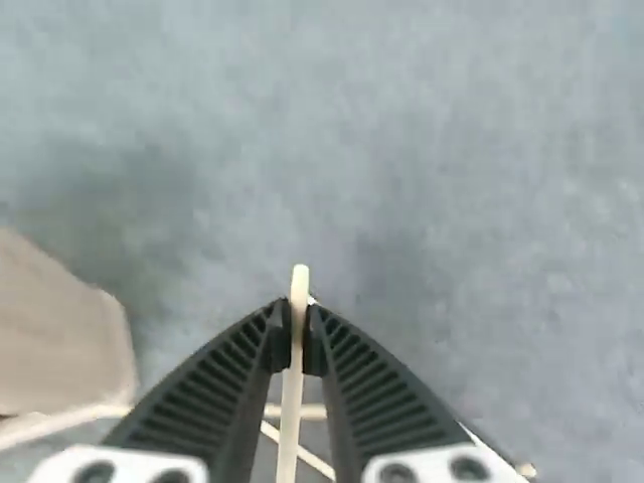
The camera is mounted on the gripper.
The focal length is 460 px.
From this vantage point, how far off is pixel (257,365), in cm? 10.2 centimetres.
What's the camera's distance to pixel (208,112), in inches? 13.1 inches.
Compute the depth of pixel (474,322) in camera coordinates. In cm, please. 30.0 centimetres.
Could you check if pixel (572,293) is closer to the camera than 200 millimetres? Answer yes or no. No.
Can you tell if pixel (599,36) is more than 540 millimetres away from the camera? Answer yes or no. No.
